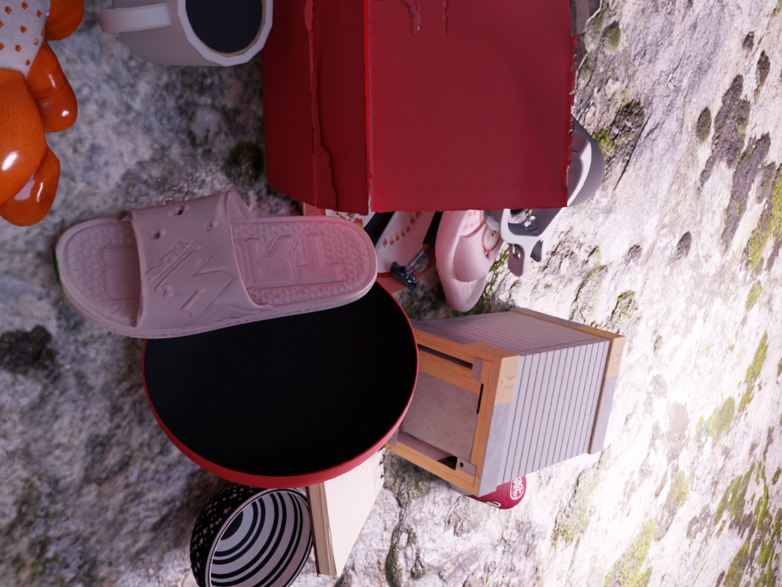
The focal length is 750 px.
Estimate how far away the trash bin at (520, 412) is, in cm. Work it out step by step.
Edges: (389, 441), (604, 441)
Physical size across the view ≈ 24.4 cm
Size in the image = 604 − 389 = 215 px
Depth = focal length × physical size ÷ size in the image = 750 × 24.4 ÷ 215 = 85.1 cm
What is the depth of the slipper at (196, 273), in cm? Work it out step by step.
Edges: (63, 292), (368, 235)
Physical size across the view ≈ 22.5 cm
Size in the image = √((368 − 63)² + (292 − 235)²) = 310 px
Depth = focal length × physical size ÷ size in the image = 750 × 22.5 ÷ 310 = 54.4 cm
